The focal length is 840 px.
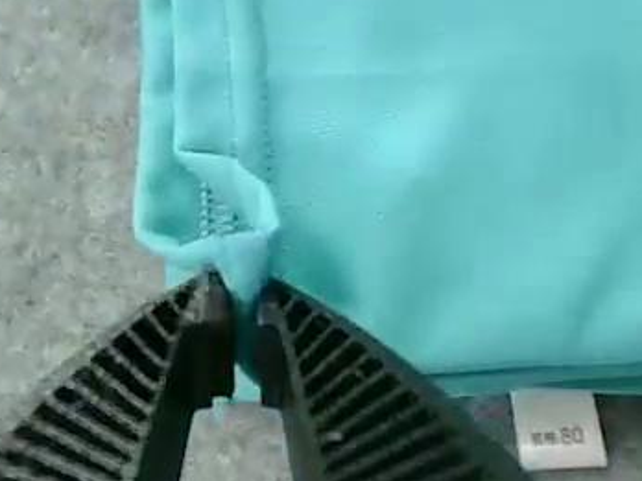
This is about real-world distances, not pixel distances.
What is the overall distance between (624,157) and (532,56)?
2.1 cm

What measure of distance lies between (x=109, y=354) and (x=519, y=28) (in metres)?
0.080

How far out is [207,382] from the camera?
120 millimetres

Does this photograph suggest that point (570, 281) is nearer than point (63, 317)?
Yes

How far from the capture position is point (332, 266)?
0.140 metres

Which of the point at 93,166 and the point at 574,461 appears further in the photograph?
the point at 93,166

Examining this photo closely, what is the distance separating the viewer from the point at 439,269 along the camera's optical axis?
13.5 centimetres

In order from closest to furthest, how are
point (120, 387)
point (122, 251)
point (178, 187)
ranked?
point (120, 387) → point (178, 187) → point (122, 251)

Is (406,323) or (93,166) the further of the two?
(93,166)

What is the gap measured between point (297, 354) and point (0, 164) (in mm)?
111

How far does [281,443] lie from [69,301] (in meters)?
0.057

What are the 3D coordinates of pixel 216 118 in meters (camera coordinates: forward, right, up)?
(0.148, -0.019, 0.022)

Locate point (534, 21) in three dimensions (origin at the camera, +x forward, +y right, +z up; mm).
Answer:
(133, 34, 35)

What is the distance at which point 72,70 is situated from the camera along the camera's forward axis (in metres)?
0.186

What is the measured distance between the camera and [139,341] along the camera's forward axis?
11.1 cm

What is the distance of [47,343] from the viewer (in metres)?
0.184

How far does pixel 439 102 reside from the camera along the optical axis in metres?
0.136

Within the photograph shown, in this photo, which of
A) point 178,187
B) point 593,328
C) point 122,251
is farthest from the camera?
point 122,251

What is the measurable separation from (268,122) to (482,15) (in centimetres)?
4.0

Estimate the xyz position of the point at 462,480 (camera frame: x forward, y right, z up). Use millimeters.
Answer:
(89, 14, -24)

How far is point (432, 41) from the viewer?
0.138 meters

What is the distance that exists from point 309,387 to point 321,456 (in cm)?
1.3

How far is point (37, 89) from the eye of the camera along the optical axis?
7.44 inches
